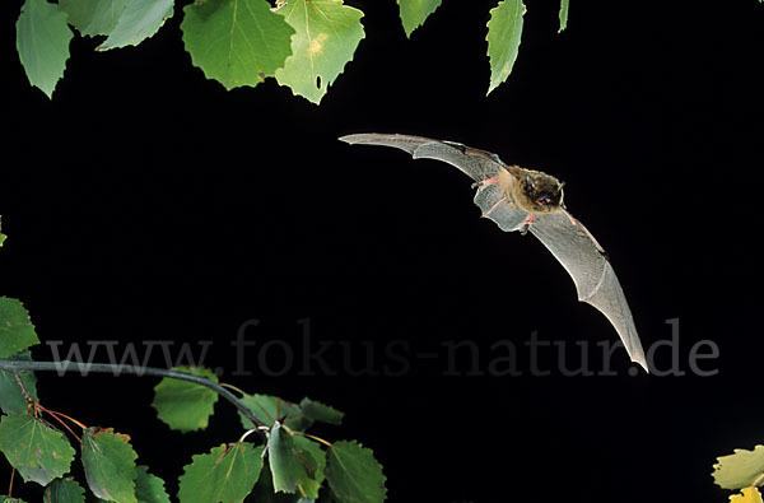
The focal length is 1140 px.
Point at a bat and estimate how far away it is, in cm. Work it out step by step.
Location: (531, 217)
Edges: (368, 133), (646, 362)
Size in pixels = sqrt((646 - 368)^2 + (362 - 133)^2) = 360 px
Real size ≈ 19.1 cm
Distance = focal length * real size / size in pixels = 1140 * 19.1 / 360 = 60.5 cm
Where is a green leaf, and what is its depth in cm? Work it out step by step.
Location: (274, 411)
Edges: (241, 399), (312, 422)
Size in pixels = sqrt((312 - 241)^2 + (422 - 399)^2) = 75 px
Real size ≈ 3.8 cm
Distance = focal length * real size / size in pixels = 1140 * 3.8 / 75 = 57.8 cm
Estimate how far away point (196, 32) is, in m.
0.35
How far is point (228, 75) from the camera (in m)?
0.36
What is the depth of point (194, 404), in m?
0.58
